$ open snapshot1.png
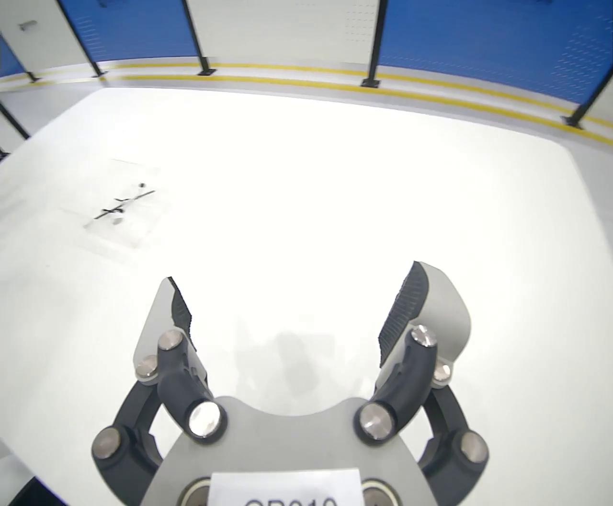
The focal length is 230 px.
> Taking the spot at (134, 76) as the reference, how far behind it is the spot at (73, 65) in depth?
32.4 cm farther.
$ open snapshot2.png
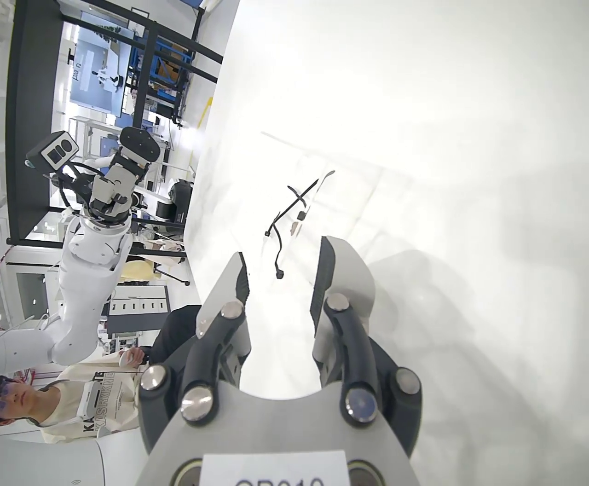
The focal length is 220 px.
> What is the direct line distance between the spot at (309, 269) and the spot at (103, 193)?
Around 33.0 cm, point to point.
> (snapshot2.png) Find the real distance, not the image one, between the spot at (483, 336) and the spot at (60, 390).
Just about 163.6 cm.
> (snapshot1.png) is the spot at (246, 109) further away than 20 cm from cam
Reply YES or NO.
YES
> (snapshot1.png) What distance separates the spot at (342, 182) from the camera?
30.3 cm from the camera.
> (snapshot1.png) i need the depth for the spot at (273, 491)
The camera is 5.0 cm from the spot at (273, 491).
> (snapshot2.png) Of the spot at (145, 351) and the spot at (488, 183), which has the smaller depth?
The spot at (488, 183) sits closer.
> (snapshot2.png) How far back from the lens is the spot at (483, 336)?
9.1 cm, roughly.
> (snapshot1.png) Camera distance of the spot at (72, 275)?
It's about 25.7 cm away.
